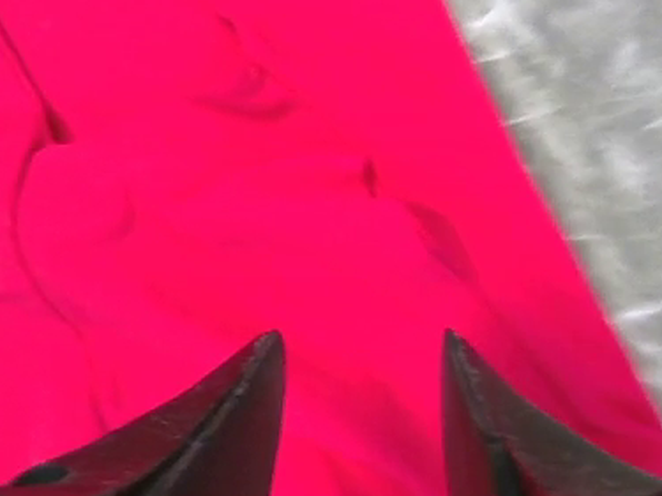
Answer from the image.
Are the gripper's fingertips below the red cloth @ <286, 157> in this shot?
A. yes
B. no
A. yes
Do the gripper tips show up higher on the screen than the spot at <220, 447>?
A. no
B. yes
B. yes
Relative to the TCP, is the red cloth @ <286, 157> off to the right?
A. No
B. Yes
A. No
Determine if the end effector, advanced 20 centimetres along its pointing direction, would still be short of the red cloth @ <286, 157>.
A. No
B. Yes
A. No
